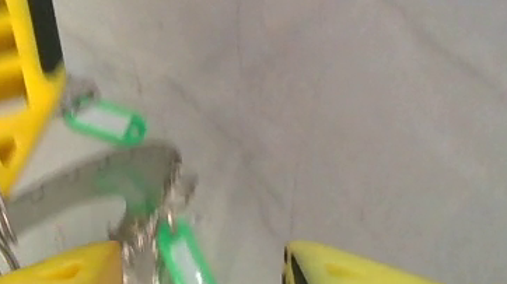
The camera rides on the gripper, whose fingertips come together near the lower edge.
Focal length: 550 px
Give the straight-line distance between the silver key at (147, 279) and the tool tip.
0.193 metres in a straight line.
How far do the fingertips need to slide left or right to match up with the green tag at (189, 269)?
0.004 metres left to line up with the green tag at (189, 269).
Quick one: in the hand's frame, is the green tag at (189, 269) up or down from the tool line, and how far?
For the arm to point straight at the green tag at (189, 269), its up/down shift in the end effector's frame is 0.135 metres down.
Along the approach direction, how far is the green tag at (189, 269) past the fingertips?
Looks like 0.127 metres.
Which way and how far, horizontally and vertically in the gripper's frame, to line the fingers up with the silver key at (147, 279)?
To center the silver key at (147, 279) on the tool axis, the gripper moves 0.025 metres left and 0.142 metres down.
